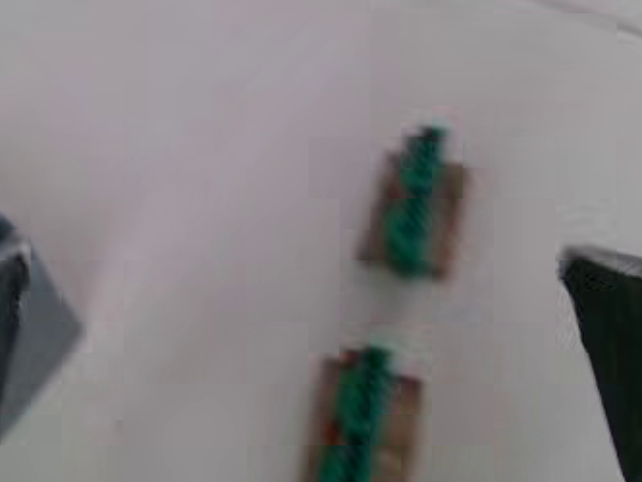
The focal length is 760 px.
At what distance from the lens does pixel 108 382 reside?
0.679ft

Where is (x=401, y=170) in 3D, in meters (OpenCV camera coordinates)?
(0.024, -0.021, 0.232)

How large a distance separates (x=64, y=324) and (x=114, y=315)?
0.050 ft

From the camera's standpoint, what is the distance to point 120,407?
203 mm

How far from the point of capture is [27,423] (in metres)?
0.202

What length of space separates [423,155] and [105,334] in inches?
4.28

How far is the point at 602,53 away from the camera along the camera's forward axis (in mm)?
252

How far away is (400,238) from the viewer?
8.62 inches

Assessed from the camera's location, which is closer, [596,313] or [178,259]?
[596,313]

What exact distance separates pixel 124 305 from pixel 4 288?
5.14 inches

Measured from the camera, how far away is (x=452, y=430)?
18.8 centimetres

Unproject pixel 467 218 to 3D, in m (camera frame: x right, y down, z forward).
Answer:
(0.041, -0.006, 0.222)

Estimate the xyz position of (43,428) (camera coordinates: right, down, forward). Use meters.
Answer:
(-0.076, 0.051, 0.200)

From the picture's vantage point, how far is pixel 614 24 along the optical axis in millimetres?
259

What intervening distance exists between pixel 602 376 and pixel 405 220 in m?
0.127

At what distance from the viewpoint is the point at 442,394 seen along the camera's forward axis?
0.635 feet

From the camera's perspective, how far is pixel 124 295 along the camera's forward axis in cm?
22.2

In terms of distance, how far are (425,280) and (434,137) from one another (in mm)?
47

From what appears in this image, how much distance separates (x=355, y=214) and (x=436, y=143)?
33 mm
